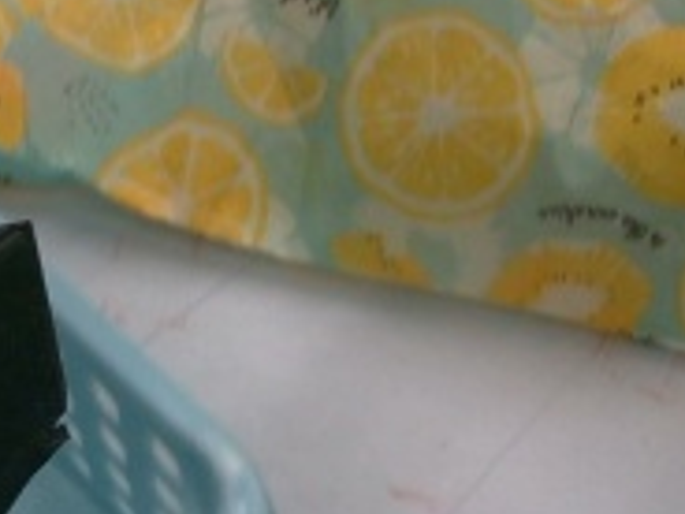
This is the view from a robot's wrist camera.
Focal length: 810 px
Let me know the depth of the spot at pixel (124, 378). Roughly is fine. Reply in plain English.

13 cm or so.

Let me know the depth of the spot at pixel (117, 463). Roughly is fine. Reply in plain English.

16 cm or so.

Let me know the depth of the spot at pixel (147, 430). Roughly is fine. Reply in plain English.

13 cm or so.

